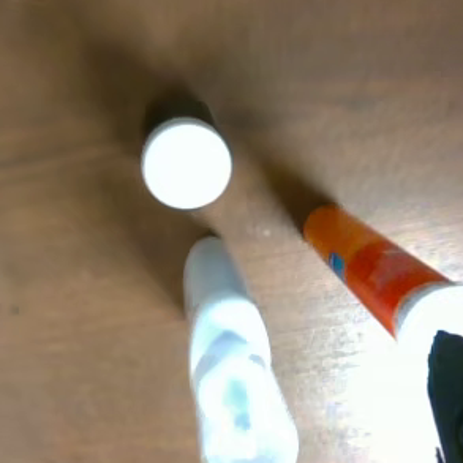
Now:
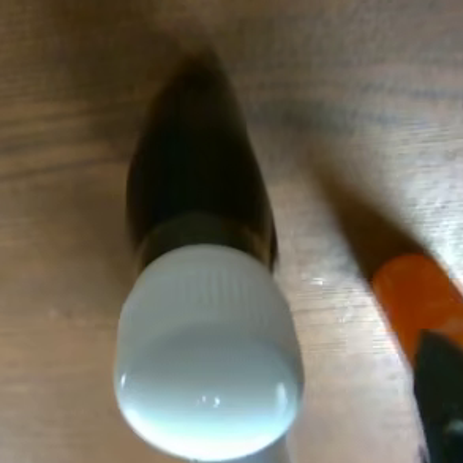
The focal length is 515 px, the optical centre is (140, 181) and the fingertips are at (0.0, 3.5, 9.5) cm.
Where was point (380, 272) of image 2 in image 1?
[307, 222]
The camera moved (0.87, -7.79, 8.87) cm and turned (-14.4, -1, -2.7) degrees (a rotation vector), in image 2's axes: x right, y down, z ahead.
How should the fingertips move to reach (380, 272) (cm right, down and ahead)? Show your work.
Same point in image 1: (307, 222)
Lens distortion: small
Without the rotation = (307, 222) rotated by (14.4, 1, 2.7) degrees = (320, 100)
Parallax in y = 100 - 272 = -172 px
Pixels from centre = 100 - 181 = -81 px
Depth = (focal length * move down - pixels from centre * move ahead) / parallax = (515 * (-7.79) - (-81) * 8.87) / (-172) = (-4011.85 - (-718.47)) / (-172) = -3293.38 / (-172) = 19.1 cm
Right of the camera = (x - centre x) * depth / focal length = (380 - 140) * 19.1 / 515 = 8.9 cm
Down from the camera = (y - centre y) * depth / focal length = (272 - 181) * 19.1 / 515 = 3.4 cm
Offset = (right, down, depth) - fingertips = (8.9, 3.4, 19.1) - (0.0, 3.5, 9.5) = (8.9, -0.1, 9.6) cm
Between the fingers? no
